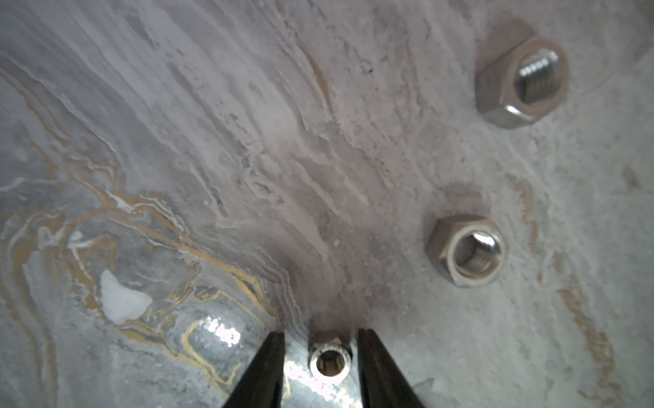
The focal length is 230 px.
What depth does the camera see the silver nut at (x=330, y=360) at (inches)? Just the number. 3.8
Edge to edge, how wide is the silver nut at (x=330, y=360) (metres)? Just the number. 0.017
